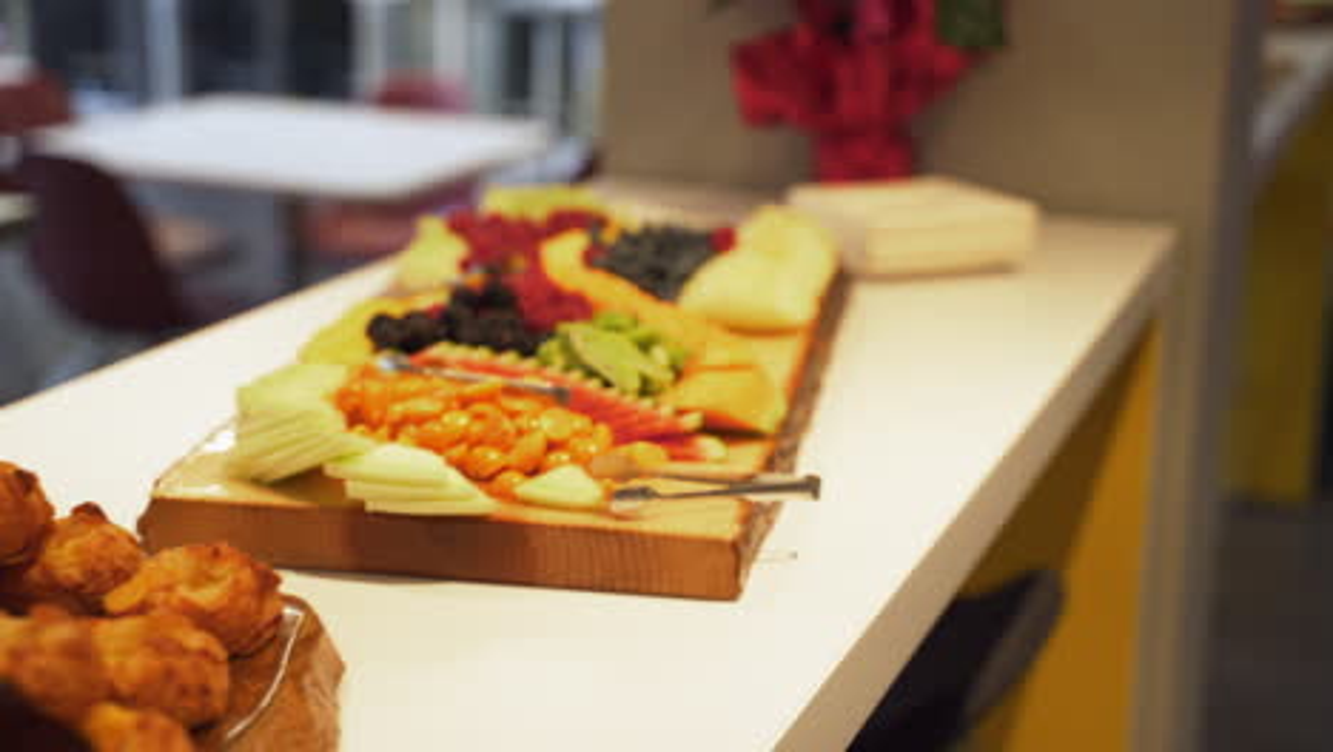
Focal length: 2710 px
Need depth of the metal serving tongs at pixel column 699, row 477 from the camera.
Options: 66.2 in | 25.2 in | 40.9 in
66.2 in
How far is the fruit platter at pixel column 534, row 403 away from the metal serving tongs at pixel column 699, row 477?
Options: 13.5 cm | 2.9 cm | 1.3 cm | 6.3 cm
13.5 cm
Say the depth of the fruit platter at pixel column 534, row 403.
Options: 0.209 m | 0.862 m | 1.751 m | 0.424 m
1.751 m
